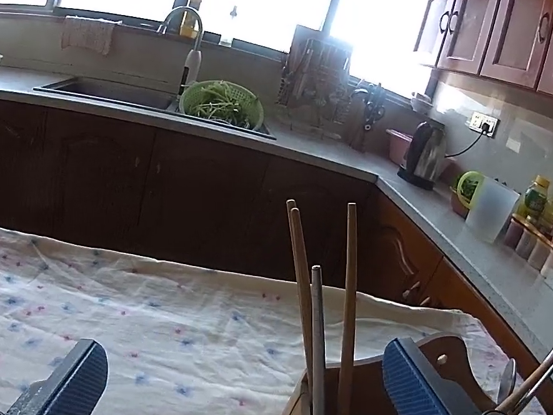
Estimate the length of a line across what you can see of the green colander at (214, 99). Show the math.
True size: about 30.2 cm
Edge pixels: (183, 92), (263, 111)
Size in pixels = sqrt((263 - 183)^2 + (111 - 92)^2) = 82 px
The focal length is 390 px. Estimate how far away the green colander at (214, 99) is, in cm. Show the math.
Depth = focal length * true size / size in pixels = 390 * 30.2 / 82 = 143.6 cm
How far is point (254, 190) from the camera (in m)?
1.20
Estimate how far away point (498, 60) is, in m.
0.99
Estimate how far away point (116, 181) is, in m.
1.15
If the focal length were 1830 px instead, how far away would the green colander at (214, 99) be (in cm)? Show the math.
Depth = focal length * true size / size in pixels = 1830 * 30.2 / 82 = 674.0 cm
